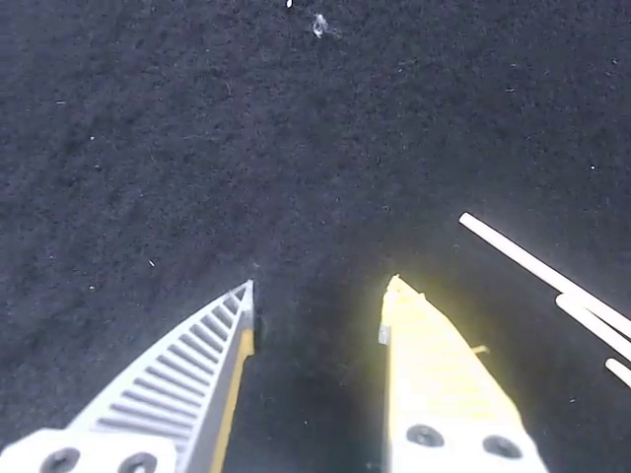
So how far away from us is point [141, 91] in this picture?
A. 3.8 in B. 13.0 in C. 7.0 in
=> C
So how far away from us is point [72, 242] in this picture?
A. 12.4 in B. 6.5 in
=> B
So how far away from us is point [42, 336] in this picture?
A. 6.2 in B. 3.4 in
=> A
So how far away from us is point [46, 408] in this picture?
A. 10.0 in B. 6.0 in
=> B
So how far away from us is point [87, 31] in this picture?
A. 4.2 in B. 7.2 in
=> B
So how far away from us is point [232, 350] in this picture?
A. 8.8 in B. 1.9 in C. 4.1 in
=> C
